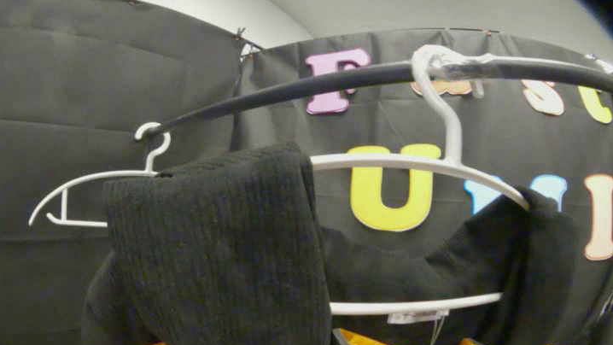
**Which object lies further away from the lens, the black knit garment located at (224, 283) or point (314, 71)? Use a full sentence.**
Seen from the camera, of the black knit garment located at (224, 283) and point (314, 71) the further one is point (314, 71).

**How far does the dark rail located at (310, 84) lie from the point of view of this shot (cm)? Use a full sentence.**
The distance between the lens and the dark rail located at (310, 84) is 25cm.

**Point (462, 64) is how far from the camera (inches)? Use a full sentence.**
The distance from the camera to point (462, 64) is 6in.

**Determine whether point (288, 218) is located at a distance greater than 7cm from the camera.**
yep

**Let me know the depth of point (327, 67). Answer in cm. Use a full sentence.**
The camera sees point (327, 67) at a depth of 119cm.

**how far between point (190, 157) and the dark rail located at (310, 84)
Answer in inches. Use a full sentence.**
The direct distance between point (190, 157) and the dark rail located at (310, 84) works out to 37in.

